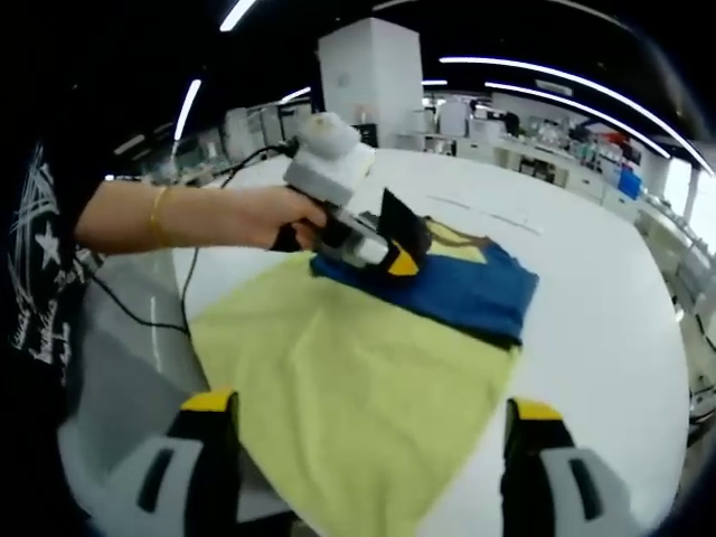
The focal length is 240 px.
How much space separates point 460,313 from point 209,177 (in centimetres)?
521.1

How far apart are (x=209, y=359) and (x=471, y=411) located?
29.1 centimetres

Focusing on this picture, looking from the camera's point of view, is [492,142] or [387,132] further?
[387,132]

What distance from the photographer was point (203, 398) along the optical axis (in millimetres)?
82

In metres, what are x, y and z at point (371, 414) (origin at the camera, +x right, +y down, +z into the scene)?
(0.003, 0.109, 0.181)

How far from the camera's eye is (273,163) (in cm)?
129.9

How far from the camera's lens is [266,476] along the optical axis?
137 mm

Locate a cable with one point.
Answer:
(142, 322)

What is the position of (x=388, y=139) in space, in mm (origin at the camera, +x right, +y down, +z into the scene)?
(255, -1824, 2484)

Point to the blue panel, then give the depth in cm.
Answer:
[470, 291], 27.6 cm

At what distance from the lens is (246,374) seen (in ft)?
0.716

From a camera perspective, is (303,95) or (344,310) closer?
(344,310)

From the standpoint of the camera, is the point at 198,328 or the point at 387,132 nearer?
the point at 198,328

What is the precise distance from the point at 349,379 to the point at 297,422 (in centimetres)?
6.4

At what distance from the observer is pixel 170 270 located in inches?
16.43

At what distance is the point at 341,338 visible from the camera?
24.8 cm

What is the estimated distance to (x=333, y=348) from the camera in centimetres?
23.8

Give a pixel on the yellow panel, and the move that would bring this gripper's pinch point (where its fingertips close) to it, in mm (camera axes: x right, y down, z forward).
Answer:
(348, 380), offset (-30, 32, 81)

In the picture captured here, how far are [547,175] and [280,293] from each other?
15.858ft

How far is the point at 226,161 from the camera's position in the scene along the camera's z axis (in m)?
4.058
